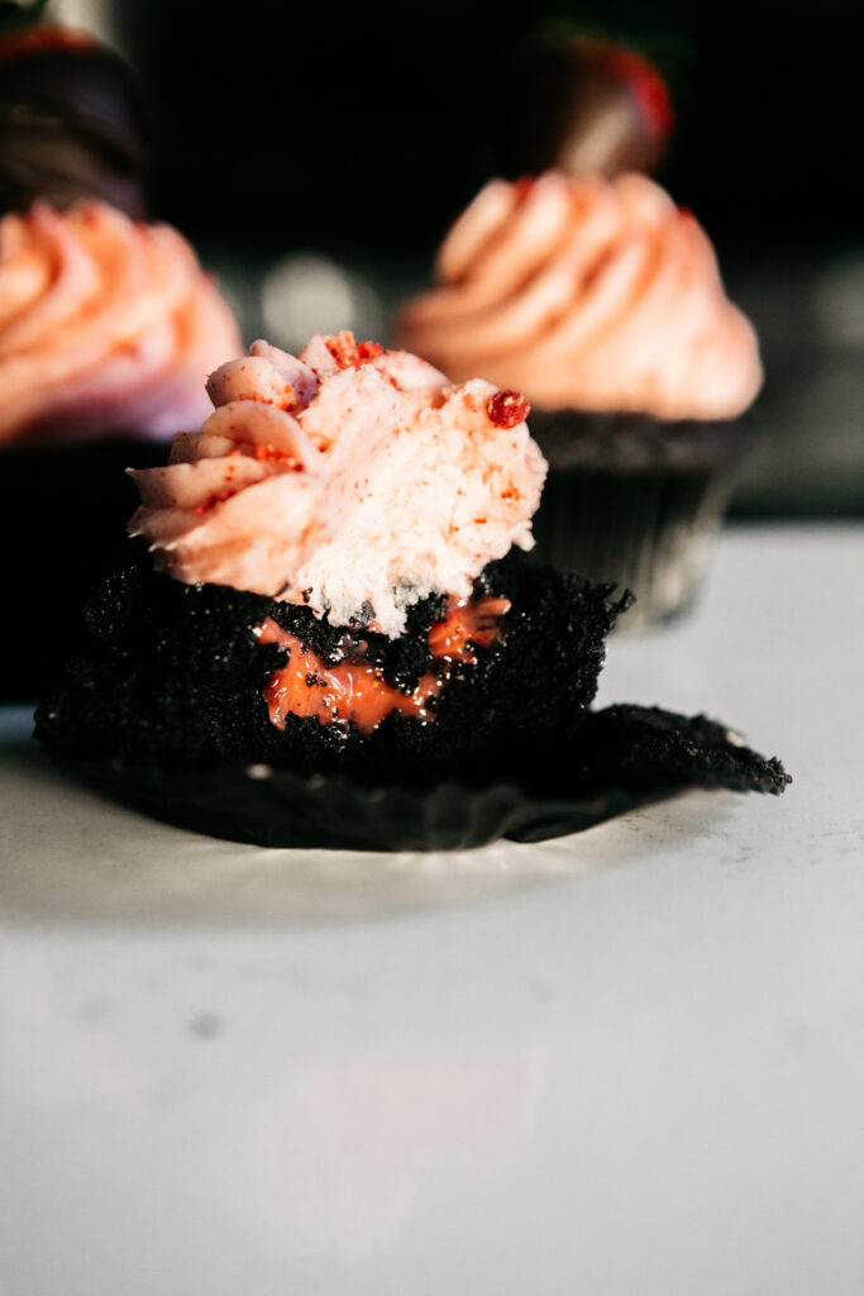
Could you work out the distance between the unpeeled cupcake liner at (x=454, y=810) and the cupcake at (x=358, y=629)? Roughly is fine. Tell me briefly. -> 35 millimeters or so.
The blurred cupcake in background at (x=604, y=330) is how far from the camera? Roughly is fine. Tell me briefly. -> 374 millimeters, roughly.
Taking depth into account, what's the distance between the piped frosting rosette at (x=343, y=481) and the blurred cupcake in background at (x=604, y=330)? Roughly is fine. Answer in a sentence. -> They're about 137 millimeters apart.
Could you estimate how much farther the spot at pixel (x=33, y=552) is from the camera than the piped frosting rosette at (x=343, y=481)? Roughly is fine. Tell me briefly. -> By about 68 millimeters.
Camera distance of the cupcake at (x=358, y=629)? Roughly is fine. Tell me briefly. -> Estimated at 257 millimeters.
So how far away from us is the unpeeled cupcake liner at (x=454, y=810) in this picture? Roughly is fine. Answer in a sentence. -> It's 231 millimeters away.
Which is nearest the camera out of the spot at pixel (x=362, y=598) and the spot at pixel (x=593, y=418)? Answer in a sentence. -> That's the spot at pixel (x=362, y=598).
